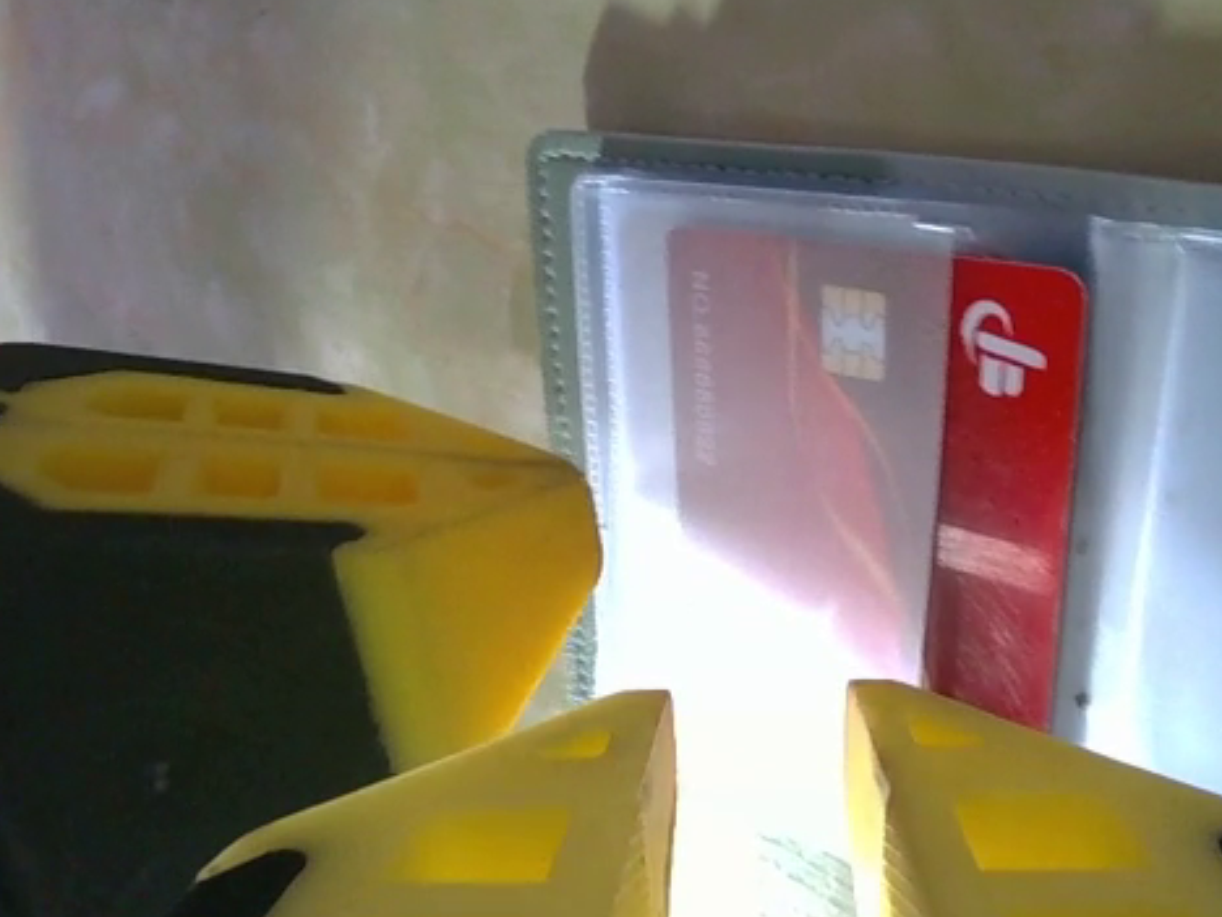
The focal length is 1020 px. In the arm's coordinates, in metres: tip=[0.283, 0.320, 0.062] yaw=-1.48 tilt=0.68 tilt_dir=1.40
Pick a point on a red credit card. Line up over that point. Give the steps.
Red credit card: at (1014, 353)
Spot straight below the gripper: (952, 568)
Offset right in the picture ≈ 0.007 m
Offset up in the picture ≈ 0.028 m
Picture right, in the arm's axes = (cos(yaw), sin(yaw)) = (cos(-1.48), sin(-1.48)) = (0.091, -0.996)
Picture up, in the arm's axes = (-sin(yaw), cos(yaw)) = (0.996, 0.091)
Move = offset right × picture right + offset up × picture up = 0.007 × (0.091, -0.996) + 0.028 × (0.996, 0.091) = (0.029, -0.004) m
Goal = tip + move = (0.283, 0.320) + (0.029, -0.004) = (0.312, 0.316) m
Length of the move = √(0.029² + (-0.004)²) = 0.029 m
Lined up before moving (within 0.02 m)? 0.029 ≥ 0.02, so no
